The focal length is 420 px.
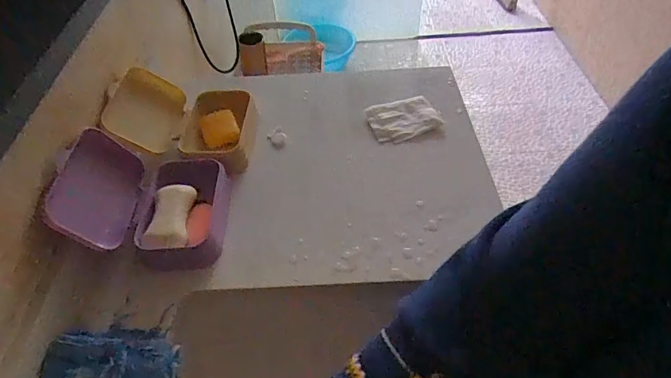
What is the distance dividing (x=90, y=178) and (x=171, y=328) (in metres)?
0.190

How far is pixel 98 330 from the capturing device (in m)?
0.405

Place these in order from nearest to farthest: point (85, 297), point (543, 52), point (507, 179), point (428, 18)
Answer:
point (85, 297) < point (507, 179) < point (543, 52) < point (428, 18)

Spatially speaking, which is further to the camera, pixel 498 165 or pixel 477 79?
pixel 477 79

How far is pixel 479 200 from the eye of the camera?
503mm

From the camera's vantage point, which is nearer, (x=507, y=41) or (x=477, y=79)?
(x=477, y=79)

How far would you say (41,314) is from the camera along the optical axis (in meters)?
0.387

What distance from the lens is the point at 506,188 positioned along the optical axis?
1.587 meters

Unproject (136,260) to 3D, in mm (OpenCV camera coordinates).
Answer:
(-204, 73, 432)

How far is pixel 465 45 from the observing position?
7.584 ft

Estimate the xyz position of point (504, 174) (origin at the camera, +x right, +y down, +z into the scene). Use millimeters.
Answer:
(662, -58, 1647)

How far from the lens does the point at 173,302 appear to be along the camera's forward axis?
43.1cm

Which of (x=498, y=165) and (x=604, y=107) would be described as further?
(x=604, y=107)

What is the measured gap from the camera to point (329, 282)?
0.441 metres

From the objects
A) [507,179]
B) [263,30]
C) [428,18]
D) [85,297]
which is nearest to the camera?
[85,297]

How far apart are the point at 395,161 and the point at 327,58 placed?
64.09 inches

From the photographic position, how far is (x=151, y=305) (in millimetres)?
426

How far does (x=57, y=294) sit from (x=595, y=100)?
216.7cm

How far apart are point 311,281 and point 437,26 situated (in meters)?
2.506

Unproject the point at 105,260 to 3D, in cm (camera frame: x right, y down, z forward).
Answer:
(-23.0, 7.2, 42.0)

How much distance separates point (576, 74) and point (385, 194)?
1980 millimetres

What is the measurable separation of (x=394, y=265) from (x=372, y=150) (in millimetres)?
176

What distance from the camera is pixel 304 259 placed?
1.499 ft
